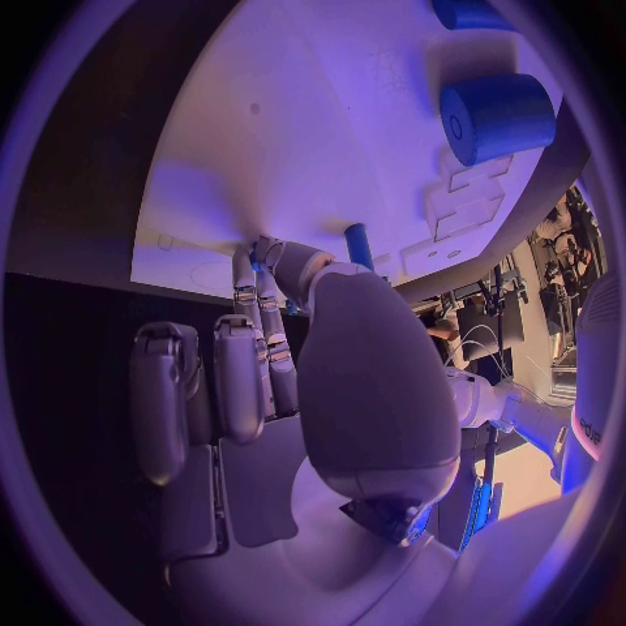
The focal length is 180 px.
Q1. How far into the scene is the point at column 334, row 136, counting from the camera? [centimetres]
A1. Close to 6.9 centimetres.

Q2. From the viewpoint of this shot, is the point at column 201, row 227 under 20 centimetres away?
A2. yes

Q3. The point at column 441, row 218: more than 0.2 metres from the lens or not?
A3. no

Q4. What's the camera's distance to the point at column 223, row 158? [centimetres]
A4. Roughly 6.7 centimetres from the viewpoint.

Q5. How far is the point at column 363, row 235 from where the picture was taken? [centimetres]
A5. The depth is 11.9 centimetres.

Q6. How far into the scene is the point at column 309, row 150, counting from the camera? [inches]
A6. 3.0 inches or so.

